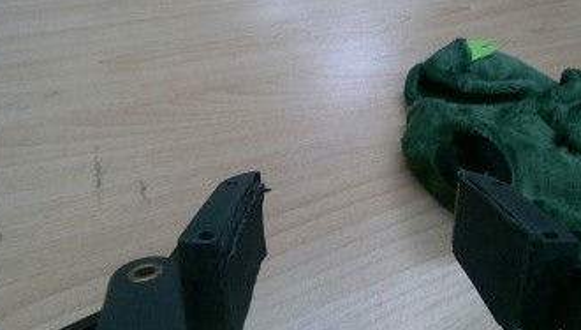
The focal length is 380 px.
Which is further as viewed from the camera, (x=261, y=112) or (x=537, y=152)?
(x=261, y=112)

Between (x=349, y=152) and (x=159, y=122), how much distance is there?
11.7 cm

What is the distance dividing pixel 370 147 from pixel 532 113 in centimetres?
11.1

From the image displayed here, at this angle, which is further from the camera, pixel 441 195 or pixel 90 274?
pixel 441 195

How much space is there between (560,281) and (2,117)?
280 mm

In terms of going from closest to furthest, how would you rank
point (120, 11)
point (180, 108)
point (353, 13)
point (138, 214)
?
point (138, 214), point (180, 108), point (120, 11), point (353, 13)

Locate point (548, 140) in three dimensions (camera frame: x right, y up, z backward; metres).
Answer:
(0.159, 0.015, -0.223)

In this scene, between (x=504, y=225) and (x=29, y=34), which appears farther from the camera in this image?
(x=29, y=34)

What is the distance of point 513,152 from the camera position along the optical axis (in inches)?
7.65

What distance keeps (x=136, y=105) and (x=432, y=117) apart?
7.22 inches

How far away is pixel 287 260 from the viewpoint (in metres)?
0.185

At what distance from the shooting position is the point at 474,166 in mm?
183

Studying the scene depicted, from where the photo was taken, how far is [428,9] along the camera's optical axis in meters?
0.354

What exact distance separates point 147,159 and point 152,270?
16.3cm

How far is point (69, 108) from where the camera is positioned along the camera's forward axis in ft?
0.799

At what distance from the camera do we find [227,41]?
29.9 cm

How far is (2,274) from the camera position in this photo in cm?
17.6

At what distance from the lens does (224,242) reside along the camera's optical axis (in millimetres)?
73

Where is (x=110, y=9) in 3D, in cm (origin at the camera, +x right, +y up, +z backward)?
(-14.2, 12.2, -31.7)

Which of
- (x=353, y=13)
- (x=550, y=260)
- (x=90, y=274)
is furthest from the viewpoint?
(x=353, y=13)

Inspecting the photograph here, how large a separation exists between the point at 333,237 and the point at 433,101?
10.9cm

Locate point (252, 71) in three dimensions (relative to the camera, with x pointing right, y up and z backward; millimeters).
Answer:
(-26, 66, -277)

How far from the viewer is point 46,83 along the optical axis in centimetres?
25.7
